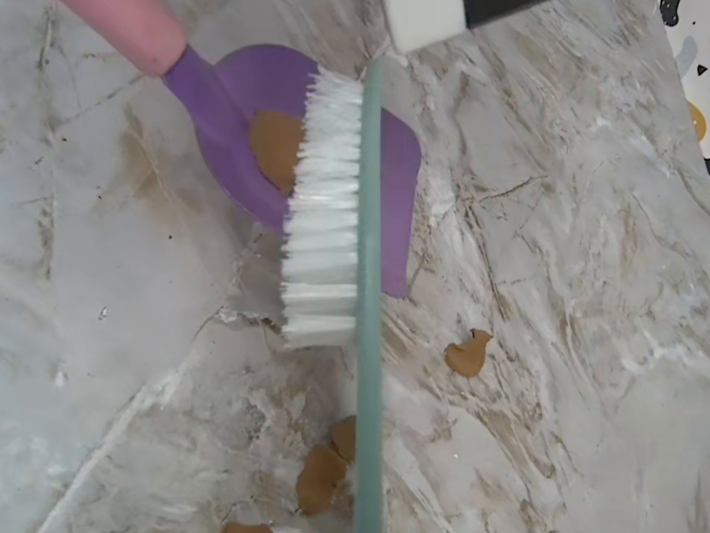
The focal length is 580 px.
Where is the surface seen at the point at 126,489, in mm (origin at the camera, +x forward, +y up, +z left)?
(232, -86, 93)

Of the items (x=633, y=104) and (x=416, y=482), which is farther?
(x=633, y=104)

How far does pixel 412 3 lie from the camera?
0.15 m

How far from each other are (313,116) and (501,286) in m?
0.28

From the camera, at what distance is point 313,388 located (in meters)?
0.29

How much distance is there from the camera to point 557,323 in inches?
16.20

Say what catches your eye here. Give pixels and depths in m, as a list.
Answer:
- green-backed brush [323, 209]: 0.123 m

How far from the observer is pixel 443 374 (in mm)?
340

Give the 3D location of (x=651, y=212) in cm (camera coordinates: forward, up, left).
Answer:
(53.8, 4.4, -27.7)

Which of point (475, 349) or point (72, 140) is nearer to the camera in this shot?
point (72, 140)

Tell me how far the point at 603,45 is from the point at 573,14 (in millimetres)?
45

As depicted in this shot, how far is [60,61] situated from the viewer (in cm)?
28.0

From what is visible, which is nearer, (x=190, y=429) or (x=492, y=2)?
(x=492, y=2)

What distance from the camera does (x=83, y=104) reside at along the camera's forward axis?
27.9cm

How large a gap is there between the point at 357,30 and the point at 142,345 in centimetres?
24.6

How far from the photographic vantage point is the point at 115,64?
29.4 cm

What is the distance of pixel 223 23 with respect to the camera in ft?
1.11

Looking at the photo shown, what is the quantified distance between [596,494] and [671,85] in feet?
1.53
